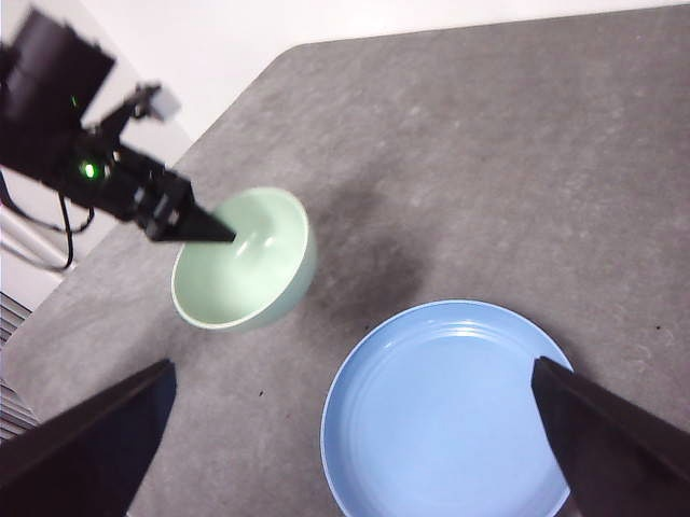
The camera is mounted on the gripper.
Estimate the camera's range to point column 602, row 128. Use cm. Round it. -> 51 cm
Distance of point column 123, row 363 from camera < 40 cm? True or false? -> false
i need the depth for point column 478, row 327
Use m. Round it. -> 0.41 m
